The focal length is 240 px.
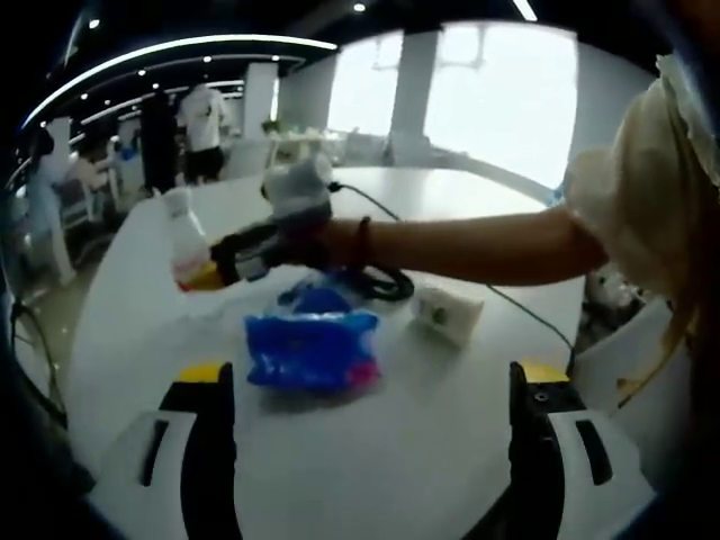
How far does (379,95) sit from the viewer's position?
2.951m

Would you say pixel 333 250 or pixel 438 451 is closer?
pixel 438 451

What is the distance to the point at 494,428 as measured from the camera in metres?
0.184

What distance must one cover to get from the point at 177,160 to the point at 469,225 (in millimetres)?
2592

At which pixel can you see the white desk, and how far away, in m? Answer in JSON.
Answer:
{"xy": [370, 450], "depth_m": 0.166}

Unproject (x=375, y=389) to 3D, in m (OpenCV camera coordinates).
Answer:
(0.006, 0.130, 0.224)

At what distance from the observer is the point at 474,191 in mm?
1165

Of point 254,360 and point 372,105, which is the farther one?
point 372,105

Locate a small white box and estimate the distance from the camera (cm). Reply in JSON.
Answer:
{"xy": [446, 314], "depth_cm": 27.2}

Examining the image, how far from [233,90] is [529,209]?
6.292m

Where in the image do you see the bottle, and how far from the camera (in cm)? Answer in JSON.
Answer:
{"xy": [182, 231], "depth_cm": 19.1}

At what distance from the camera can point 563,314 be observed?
0.358 m

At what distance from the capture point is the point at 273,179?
0.212m

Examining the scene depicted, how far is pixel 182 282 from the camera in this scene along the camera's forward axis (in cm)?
20.7

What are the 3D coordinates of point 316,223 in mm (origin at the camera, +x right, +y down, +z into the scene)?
(-57, -45, 249)

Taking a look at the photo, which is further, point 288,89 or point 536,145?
point 288,89

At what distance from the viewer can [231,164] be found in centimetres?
121.5

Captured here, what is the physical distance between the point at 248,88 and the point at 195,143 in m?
3.494

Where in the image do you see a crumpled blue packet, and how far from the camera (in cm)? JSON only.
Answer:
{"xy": [312, 351], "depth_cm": 21.3}

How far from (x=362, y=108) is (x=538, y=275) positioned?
400.7 centimetres

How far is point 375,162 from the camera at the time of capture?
2.678m
